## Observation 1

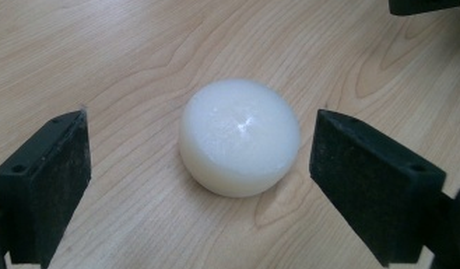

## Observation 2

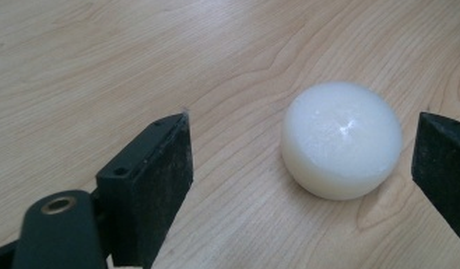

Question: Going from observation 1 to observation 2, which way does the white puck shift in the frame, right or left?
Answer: right

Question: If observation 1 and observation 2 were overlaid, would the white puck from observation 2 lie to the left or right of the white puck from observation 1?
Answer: right

